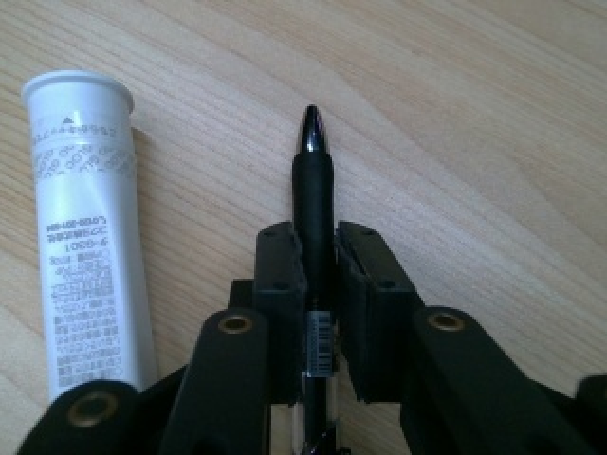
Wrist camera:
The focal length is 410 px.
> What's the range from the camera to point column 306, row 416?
8.4 cm
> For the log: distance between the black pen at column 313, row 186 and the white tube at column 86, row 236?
5.2 cm
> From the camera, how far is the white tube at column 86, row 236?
8.9 cm
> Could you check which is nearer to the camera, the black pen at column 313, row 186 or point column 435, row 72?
the black pen at column 313, row 186
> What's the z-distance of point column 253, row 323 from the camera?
6.7 cm
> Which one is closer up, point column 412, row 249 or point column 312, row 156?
point column 312, row 156
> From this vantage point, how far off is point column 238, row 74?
12.7 cm
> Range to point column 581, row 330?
11.6 cm
